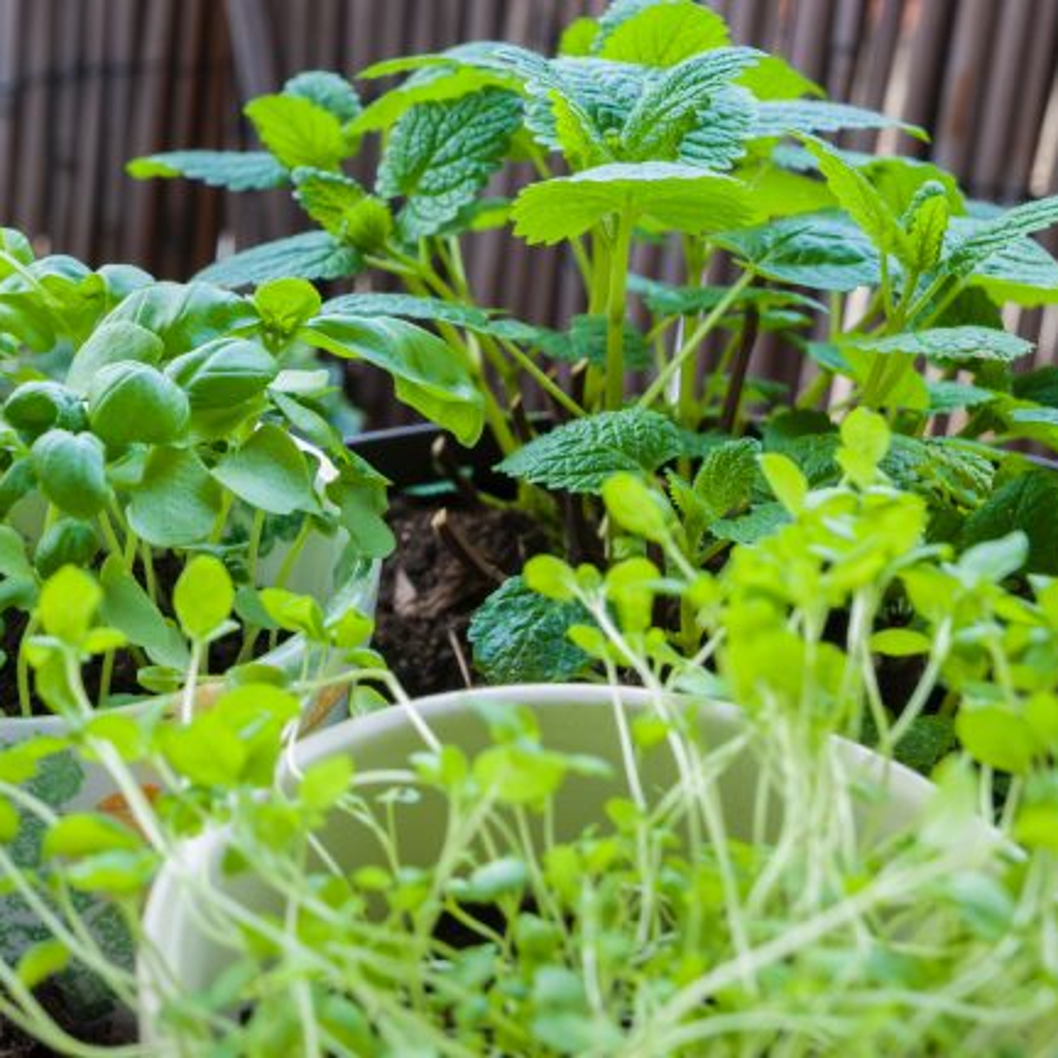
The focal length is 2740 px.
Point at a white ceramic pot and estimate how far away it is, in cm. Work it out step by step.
Location: (471, 735)
Edge pixels: (155, 882), (926, 780)
Size in pixels = sqrt((926 - 155)**2 + (882 - 780)**2) = 778 px
Actual size ~ 13.7 cm
Distance from the camera = focal length * actual size / size in pixels = 2740 * 13.7 / 778 = 48.2 cm
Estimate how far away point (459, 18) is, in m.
0.842
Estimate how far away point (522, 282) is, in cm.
85.3
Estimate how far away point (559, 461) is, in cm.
53.8
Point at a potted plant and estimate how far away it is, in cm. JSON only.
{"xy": [18, 500], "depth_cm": 51.4}
